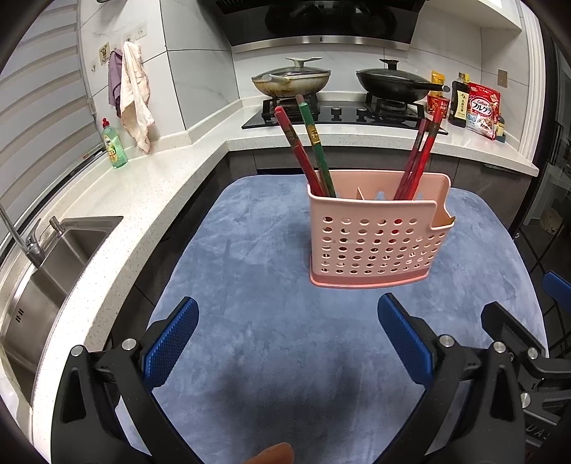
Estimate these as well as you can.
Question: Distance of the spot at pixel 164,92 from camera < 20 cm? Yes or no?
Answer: no

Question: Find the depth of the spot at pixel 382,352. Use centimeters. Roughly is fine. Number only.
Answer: 22

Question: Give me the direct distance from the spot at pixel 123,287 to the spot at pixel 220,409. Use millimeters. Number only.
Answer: 240

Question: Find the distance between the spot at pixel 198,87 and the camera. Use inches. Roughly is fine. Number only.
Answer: 26

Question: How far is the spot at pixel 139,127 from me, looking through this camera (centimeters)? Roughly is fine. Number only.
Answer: 59

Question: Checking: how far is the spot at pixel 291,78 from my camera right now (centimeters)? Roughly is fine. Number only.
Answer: 63

